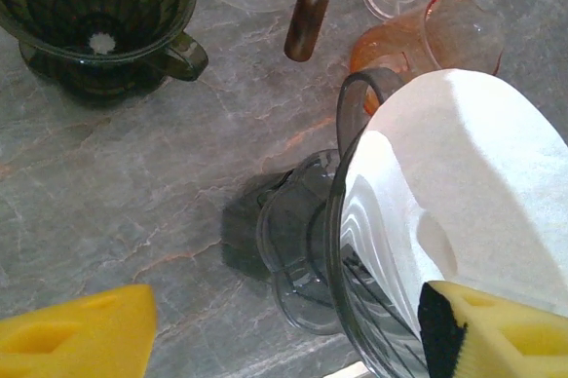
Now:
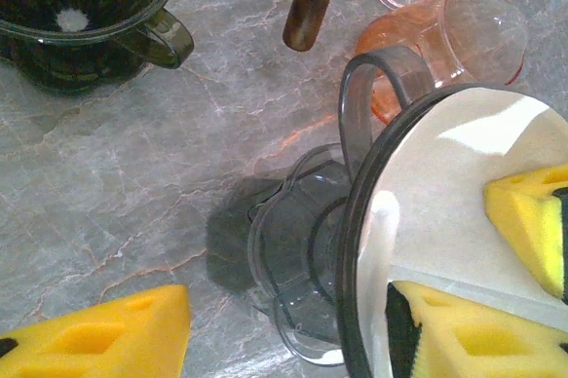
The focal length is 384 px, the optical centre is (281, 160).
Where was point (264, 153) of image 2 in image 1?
[271, 153]
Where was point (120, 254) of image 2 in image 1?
[148, 243]
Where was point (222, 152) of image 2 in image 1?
[234, 153]
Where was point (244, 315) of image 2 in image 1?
[256, 296]
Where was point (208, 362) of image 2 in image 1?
[227, 337]
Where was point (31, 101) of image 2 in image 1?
[70, 113]
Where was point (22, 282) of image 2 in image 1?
[68, 266]
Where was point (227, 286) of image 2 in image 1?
[241, 270]
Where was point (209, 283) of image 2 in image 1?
[226, 267]
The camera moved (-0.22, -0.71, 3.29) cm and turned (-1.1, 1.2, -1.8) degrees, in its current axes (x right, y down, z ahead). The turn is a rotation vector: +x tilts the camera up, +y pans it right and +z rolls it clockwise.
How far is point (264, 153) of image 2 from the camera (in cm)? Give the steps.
Same point in image 1: (271, 153)
Lens distortion: small
Without the rotation = (271, 153) rotated by (1.1, -1.2, 1.8) degrees = (263, 145)
Disparity in y = 145 - 153 = -8 px, too small to triangulate
Estimated depth ≈ 26.5 cm
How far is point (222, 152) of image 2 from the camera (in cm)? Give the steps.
Same point in image 1: (234, 153)
Lens distortion: small
Without the rotation = (234, 153) rotated by (1.1, -1.2, 1.8) degrees = (226, 144)
Disparity in y = 144 - 152 = -8 px, too small to triangulate
Estimated depth ≈ 25.4 cm
